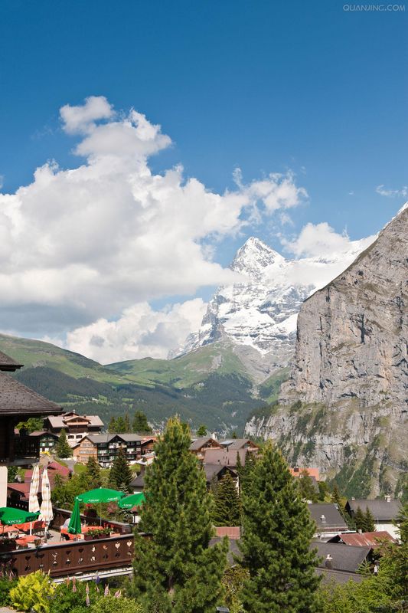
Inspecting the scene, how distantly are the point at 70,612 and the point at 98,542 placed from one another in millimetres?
9905

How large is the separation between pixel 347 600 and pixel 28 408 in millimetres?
23519

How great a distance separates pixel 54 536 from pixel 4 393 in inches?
782

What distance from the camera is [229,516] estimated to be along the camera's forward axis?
7531 centimetres

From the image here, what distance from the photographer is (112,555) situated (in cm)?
2945

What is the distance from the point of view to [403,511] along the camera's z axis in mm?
31281

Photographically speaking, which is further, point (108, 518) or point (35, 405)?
point (108, 518)

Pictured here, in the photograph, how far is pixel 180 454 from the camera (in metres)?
26.9

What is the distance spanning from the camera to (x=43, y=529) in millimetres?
41531

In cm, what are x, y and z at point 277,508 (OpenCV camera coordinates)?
(405, 1112, 3002)

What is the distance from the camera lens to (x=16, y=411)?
22.4 m

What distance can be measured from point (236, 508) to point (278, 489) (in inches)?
1925

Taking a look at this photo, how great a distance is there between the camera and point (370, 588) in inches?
1312

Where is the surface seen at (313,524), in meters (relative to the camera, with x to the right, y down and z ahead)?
(6.26, 12.45, 31.11)

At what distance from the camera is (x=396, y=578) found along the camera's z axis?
28.5 m

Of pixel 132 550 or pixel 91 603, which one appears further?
pixel 132 550

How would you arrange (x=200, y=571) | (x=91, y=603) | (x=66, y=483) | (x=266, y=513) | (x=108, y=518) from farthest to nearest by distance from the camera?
(x=66, y=483)
(x=108, y=518)
(x=266, y=513)
(x=200, y=571)
(x=91, y=603)

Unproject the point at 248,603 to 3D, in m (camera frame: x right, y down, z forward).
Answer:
(2.37, 15.85, 29.08)

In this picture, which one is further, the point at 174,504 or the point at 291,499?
the point at 291,499

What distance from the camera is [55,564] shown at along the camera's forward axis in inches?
1046

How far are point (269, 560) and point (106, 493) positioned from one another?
15.5 metres

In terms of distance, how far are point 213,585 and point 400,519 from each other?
42.5 ft

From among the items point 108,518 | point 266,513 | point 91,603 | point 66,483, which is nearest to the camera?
point 91,603
